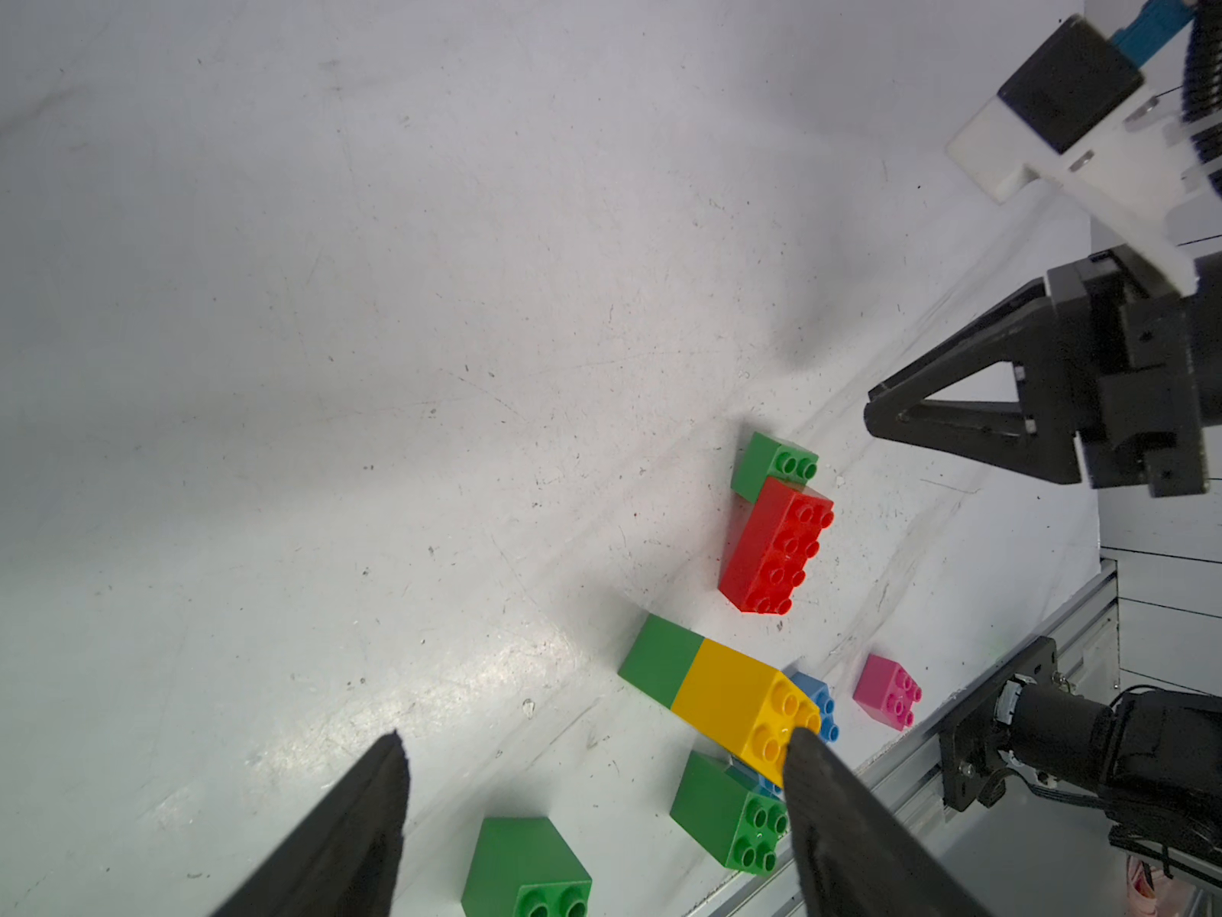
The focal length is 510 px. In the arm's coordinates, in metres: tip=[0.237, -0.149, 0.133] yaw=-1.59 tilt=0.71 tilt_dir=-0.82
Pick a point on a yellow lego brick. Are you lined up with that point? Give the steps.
Yellow lego brick: pixel (741, 701)
Going straight down, the gripper lands at: (412, 604)
Error right in the picture ≈ 0.102 m
Error up in the picture ≈ -0.032 m
Picture right, in the arm's axes = (cos(yaw), sin(yaw)) = (cos(-1.59), sin(-1.59)) = (-0.019, -1.000)
Picture up, in the arm's axes = (-sin(yaw), cos(yaw)) = (1.000, -0.019)
Move = error right × picture right + error up × picture up = 0.102 × (-0.019, -1.000) + (-0.032) × (1.000, -0.019) = (-0.034, -0.101) m
New position = tip + move = (0.237, -0.149) + (-0.034, -0.101) = (0.203, -0.250) m
Length of the move = √((-0.034)² + (-0.101)²) = 0.107 m
Lined up (within 0.02 m)? 0.107 ≥ 0.02, so no
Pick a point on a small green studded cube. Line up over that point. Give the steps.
Small green studded cube: pixel (771, 460)
Going straight down, the gripper lands at: (412, 604)
Error right in the picture ≈ 0.176 m
Error up in the picture ≈ 0.050 m
Picture right, in the arm's axes = (cos(yaw), sin(yaw)) = (cos(-1.59), sin(-1.59)) = (-0.019, -1.000)
Picture up, in the arm's axes = (-sin(yaw), cos(yaw)) = (1.000, -0.019)
Move = error right × picture right + error up × picture up = 0.176 × (-0.019, -1.000) + 0.050 × (1.000, -0.019) = (0.047, -0.177) m
New position = tip + move = (0.237, -0.149) + (0.047, -0.177) = (0.284, -0.326) m
Length of the move = √(0.047² + (-0.177)²) = 0.183 m
Already lined up (within 0.02 m)? 0.183 ≥ 0.02, so no
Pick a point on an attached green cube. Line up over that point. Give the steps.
Attached green cube: pixel (664, 651)
Going straight down, the gripper lands at: (412, 604)
Error right in the picture ≈ 0.105 m
Error up in the picture ≈ -0.028 m
Picture right, in the arm's axes = (cos(yaw), sin(yaw)) = (cos(-1.59), sin(-1.59)) = (-0.019, -1.000)
Picture up, in the arm's axes = (-sin(yaw), cos(yaw)) = (1.000, -0.019)
Move = error right × picture right + error up × picture up = 0.105 × (-0.019, -1.000) + (-0.028) × (1.000, -0.019) = (-0.030, -0.104) m
New position = tip + move = (0.237, -0.149) + (-0.030, -0.104) = (0.207, -0.253) m
Length of the move = √((-0.030)² + (-0.104)²) = 0.108 m
Already lined up (within 0.02 m)? 0.108 ≥ 0.02, so no
